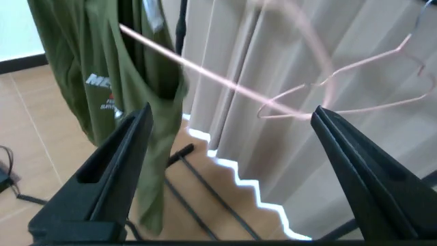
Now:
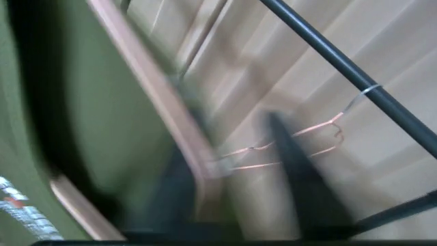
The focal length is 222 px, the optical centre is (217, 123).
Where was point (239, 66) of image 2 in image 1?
[294, 38]
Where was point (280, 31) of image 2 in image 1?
out of view
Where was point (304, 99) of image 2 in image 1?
[370, 51]
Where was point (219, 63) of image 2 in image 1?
[274, 41]
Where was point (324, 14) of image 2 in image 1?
out of view
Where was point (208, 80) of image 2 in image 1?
[266, 60]
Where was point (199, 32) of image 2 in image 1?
[250, 18]
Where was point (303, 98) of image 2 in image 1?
[369, 50]
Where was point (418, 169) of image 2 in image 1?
out of view
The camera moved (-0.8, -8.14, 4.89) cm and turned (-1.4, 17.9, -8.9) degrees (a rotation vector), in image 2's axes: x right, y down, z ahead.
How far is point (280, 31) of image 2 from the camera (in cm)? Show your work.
Match in image 1: out of view, so can't triangulate
Depth: about 52.4 cm
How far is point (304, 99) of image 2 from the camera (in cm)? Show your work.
Match in image 1: (370, 51)
Lens distortion: small
Corrected for the turn = (370, 51) rotated by (1.4, -17.9, 8.9) degrees = (292, 72)
Disparity in y = 72 - 99 = -27 px
Pixels from centre = 72 - 123 = -51 px
Depth = (focal length * move down - pixels from centre * move ahead) / disparity = (222 * (-8.14) - (-51) * 4.89) / (-27) = (-1807.08 - (-249.39)) / (-27) = -1557.69 / (-27) = 57.7 cm
